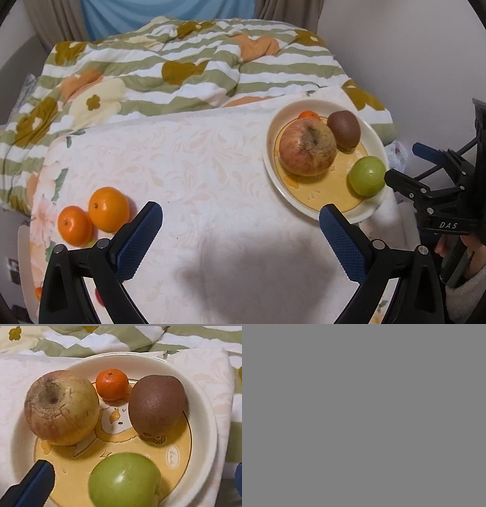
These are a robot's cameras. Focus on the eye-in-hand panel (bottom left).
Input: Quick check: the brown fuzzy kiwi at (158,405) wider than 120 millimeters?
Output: No
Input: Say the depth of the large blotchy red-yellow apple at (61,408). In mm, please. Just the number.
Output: 169
